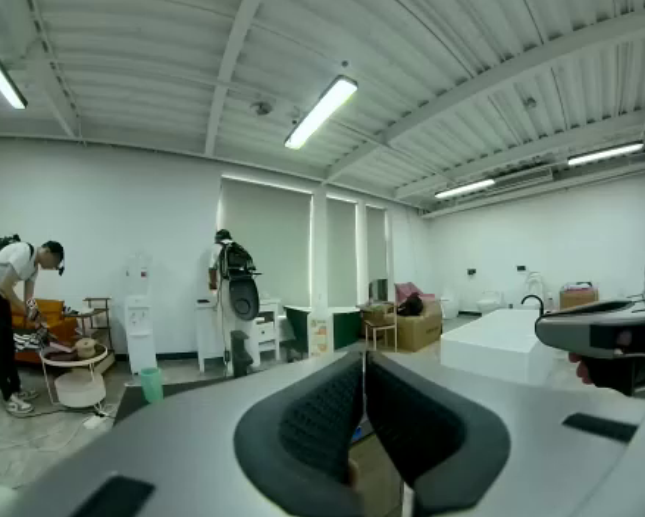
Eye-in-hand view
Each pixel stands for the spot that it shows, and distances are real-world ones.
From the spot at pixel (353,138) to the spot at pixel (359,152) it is 27cm.
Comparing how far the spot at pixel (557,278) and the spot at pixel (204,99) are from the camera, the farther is the spot at pixel (557,278).
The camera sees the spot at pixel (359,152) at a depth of 316cm.
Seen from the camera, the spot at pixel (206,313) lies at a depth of 259cm.
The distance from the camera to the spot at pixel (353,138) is 293cm.
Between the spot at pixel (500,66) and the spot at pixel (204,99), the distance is 309cm.
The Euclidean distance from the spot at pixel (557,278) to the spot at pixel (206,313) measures 601cm.
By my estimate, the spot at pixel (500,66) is 122cm from the camera.
